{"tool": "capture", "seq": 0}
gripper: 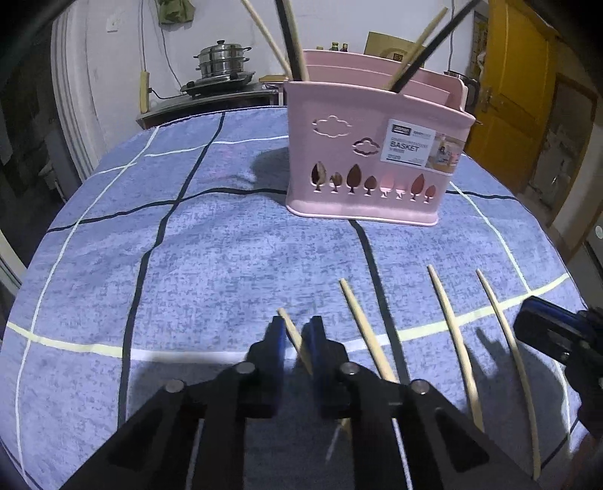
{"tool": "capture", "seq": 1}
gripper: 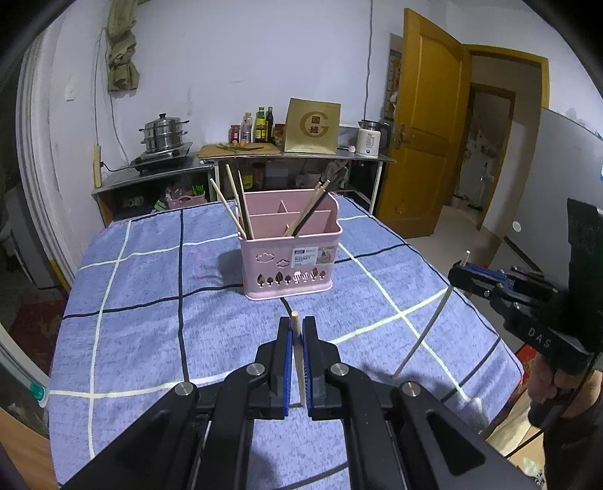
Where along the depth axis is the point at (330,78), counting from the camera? 1264 millimetres
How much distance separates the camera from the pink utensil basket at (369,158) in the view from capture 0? 152 millimetres
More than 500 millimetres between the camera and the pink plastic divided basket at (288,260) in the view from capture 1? No
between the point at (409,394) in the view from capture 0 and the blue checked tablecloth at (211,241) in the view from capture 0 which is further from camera The blue checked tablecloth at (211,241) in the view from capture 0
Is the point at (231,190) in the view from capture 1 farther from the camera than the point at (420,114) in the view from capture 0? Yes
